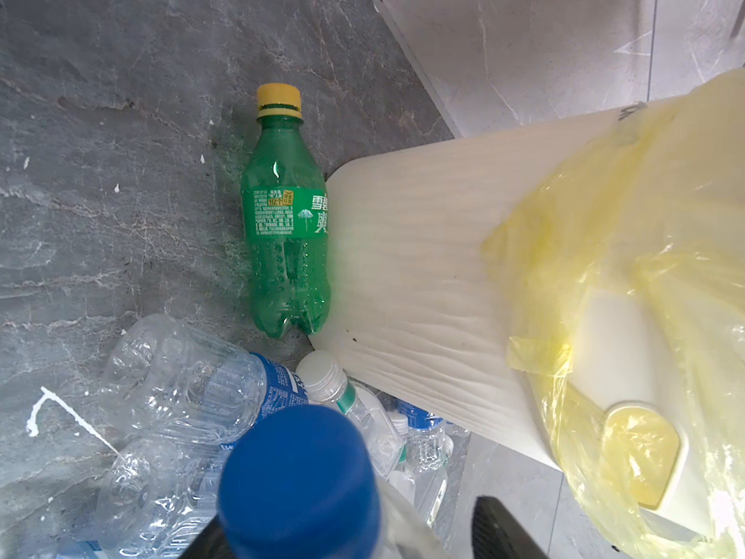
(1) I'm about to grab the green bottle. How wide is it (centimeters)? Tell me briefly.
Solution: Something like 5.8 centimeters.
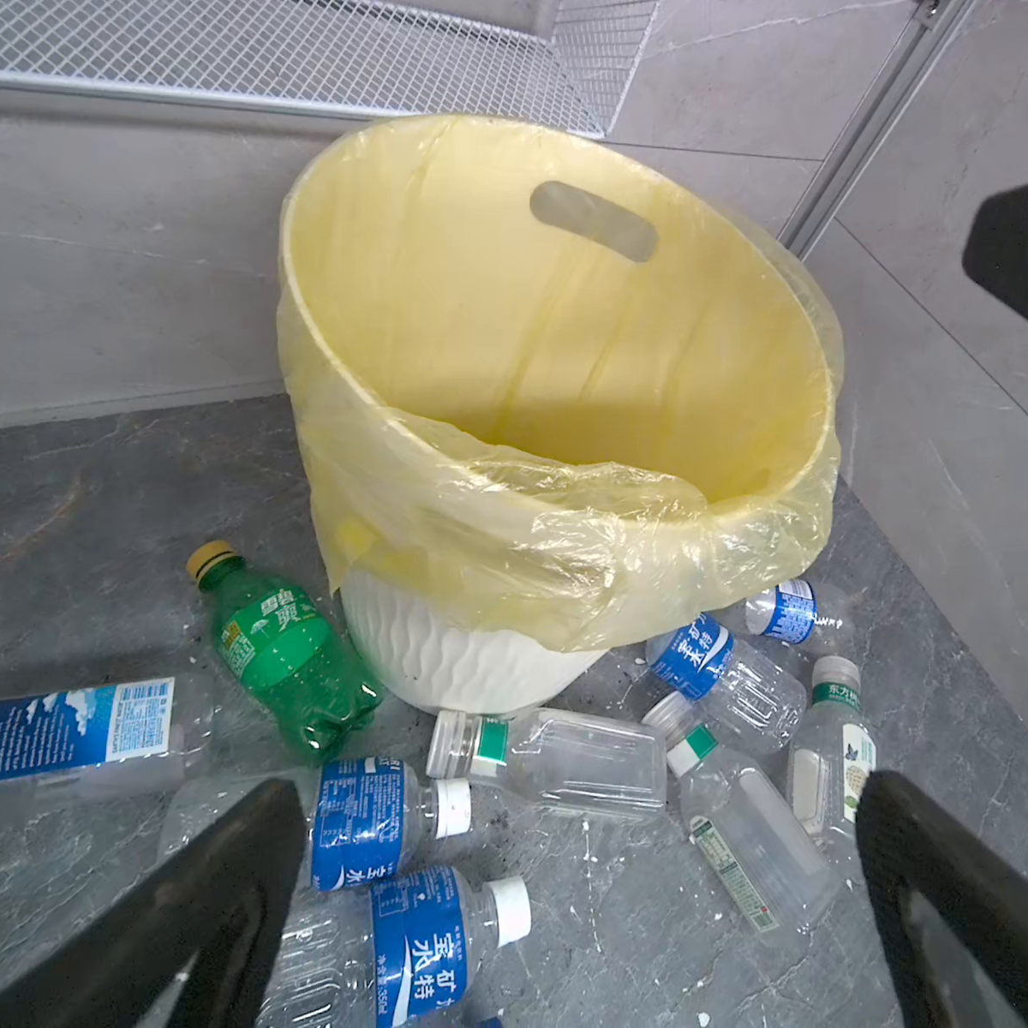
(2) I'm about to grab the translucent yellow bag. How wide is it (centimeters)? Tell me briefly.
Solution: Something like 24.6 centimeters.
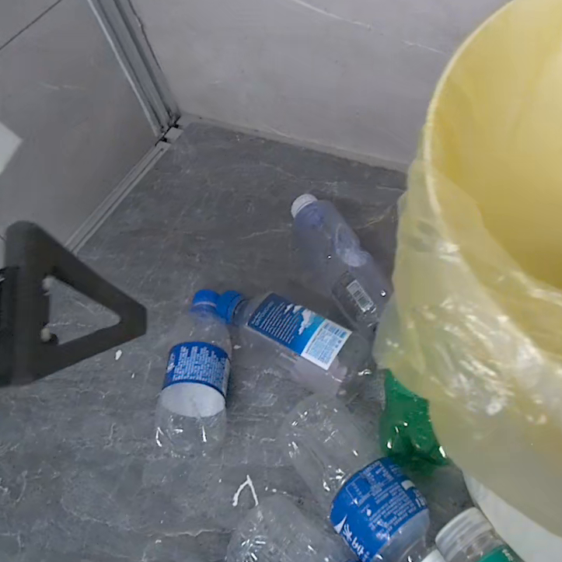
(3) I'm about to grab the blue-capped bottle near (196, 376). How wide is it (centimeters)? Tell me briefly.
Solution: Something like 5.4 centimeters.
